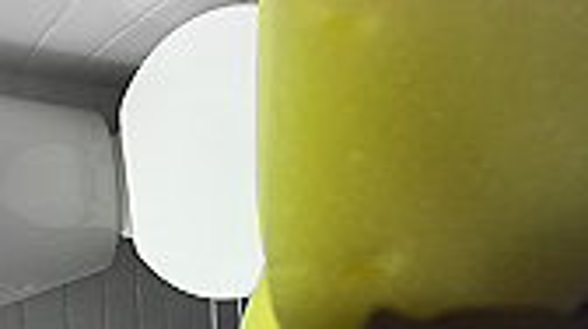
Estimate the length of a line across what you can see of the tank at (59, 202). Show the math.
Physical size ~ 34.0 cm
Endpoints: (59, 106), (59, 285)
Size in the image = 285 - 106 = 179 px
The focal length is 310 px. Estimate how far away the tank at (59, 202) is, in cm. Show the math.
Distance = focal length * physical size / size in the image = 310 * 34.0 / 179 = 58.9 cm
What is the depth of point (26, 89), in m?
0.677
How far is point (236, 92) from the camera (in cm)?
26.5
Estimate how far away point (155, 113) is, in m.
0.331
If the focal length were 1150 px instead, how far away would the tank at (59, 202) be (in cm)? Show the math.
Distance = focal length * physical size / size in the image = 1150 * 34.0 / 179 = 218.4 cm
